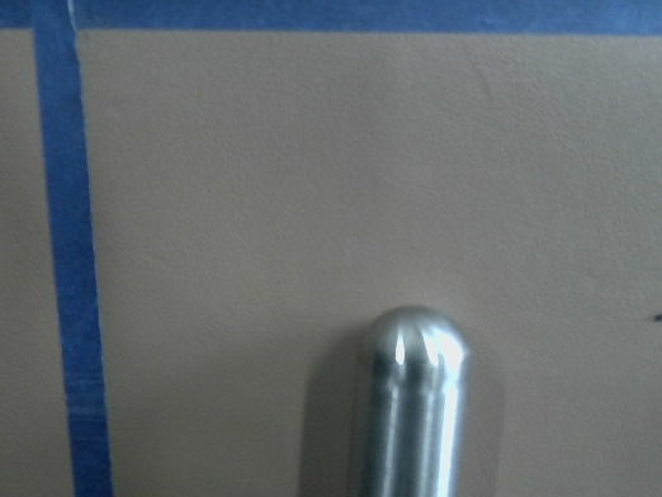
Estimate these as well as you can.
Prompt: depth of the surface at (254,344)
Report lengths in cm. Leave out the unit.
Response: 14

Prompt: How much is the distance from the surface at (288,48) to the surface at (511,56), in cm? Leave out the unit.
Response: 5

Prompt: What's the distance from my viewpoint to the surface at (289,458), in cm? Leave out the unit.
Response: 14

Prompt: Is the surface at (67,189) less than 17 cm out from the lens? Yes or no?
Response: Yes

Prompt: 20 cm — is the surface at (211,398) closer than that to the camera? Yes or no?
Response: Yes

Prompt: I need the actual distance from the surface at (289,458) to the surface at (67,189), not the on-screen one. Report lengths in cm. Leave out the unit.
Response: 8

